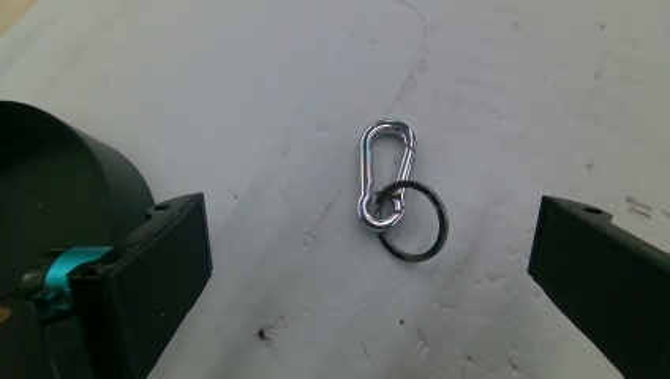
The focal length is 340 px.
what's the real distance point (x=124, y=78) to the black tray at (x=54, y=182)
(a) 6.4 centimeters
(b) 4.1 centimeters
(a)
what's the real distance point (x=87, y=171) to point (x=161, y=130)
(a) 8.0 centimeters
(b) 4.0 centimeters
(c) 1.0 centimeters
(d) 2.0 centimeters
(b)
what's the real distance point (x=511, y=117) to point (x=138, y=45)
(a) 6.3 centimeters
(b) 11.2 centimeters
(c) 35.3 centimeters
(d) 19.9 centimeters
(d)
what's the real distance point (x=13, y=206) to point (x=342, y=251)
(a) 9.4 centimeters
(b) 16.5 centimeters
(b)
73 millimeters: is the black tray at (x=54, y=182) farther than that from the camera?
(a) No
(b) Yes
(b)
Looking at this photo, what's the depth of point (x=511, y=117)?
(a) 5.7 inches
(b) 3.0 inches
(a)
